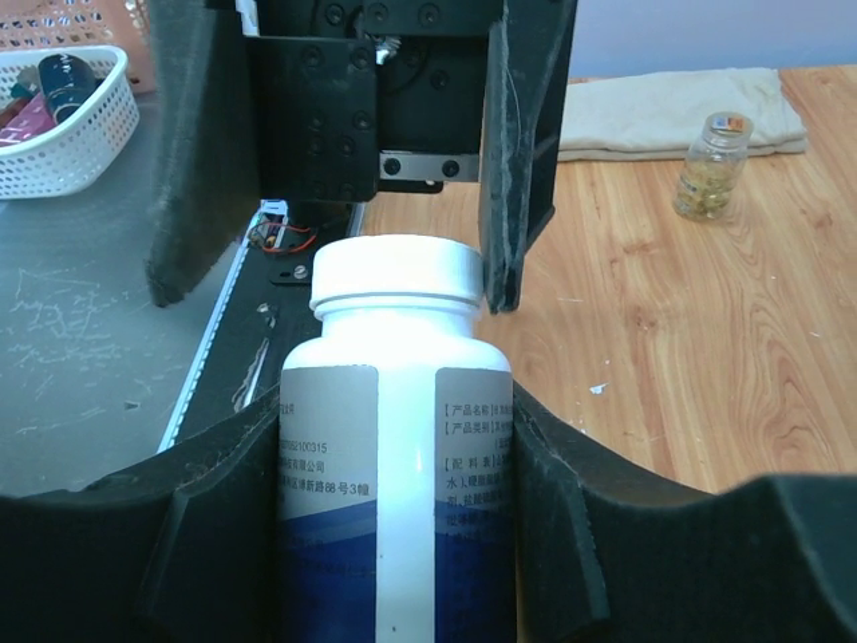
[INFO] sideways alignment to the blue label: Left by 1.0 centimeters.
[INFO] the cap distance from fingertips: 5.8 centimeters.
